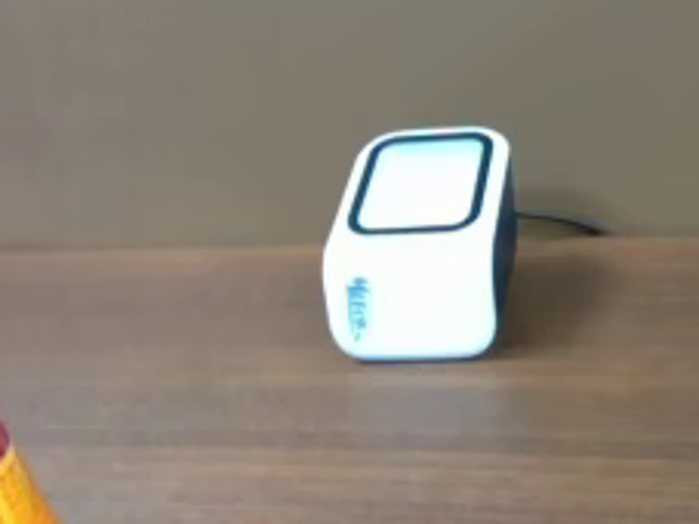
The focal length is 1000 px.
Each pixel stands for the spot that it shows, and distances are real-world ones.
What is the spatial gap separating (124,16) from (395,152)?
214mm

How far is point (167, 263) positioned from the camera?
2.357 feet

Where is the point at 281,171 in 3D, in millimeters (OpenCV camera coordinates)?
(-40, -60, 690)

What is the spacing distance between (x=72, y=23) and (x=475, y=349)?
358 millimetres

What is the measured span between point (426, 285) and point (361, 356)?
5.6 centimetres

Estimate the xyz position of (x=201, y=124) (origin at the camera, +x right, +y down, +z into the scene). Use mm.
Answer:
(-91, -90, 696)

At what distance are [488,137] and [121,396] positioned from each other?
23.9 cm

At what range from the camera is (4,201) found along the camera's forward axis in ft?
2.576

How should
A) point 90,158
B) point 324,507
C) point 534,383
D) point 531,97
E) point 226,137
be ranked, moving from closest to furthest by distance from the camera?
point 324,507 < point 534,383 < point 531,97 < point 226,137 < point 90,158

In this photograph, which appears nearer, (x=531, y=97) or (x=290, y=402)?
(x=290, y=402)

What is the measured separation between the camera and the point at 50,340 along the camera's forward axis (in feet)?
2.101

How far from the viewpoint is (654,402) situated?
446mm

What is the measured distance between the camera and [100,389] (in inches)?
22.44

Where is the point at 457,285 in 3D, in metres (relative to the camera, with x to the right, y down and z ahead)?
(0.055, 0.012, 0.503)

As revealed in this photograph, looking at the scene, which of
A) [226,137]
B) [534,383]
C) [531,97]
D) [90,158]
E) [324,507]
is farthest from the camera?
[90,158]

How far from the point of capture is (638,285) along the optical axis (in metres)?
0.554

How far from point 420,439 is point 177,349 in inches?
7.37

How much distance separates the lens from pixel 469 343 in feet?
1.684

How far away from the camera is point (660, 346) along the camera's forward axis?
490 millimetres

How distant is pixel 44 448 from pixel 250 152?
245 mm

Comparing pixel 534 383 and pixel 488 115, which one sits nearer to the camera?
pixel 534 383

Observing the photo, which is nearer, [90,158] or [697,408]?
[697,408]

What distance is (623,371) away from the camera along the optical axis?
18.77 inches
